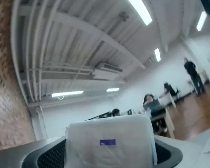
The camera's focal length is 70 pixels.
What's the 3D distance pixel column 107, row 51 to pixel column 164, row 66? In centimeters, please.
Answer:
Around 303.9 centimeters.
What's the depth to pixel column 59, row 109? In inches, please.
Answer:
Around 114.3 inches.
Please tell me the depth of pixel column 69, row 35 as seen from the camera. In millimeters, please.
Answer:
Around 1431 millimeters.
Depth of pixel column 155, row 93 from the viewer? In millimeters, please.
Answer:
Around 3376 millimeters.
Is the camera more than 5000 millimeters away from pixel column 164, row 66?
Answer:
Nope.
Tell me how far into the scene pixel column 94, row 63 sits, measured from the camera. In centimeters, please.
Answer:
Around 255.1 centimeters.
